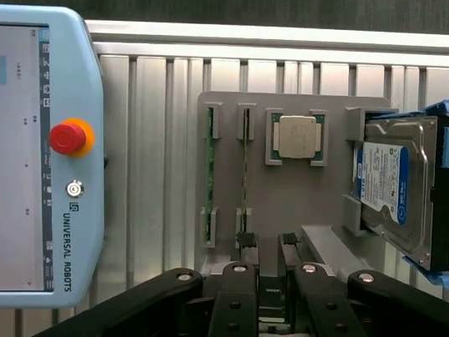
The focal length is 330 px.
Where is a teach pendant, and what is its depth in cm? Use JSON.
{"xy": [37, 153], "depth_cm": 31.5}
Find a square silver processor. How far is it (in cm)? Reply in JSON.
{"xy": [296, 137], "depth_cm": 33.9}
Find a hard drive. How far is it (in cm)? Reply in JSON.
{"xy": [396, 187], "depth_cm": 25.4}
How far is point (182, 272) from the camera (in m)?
0.10
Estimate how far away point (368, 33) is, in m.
0.36
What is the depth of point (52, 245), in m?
0.32
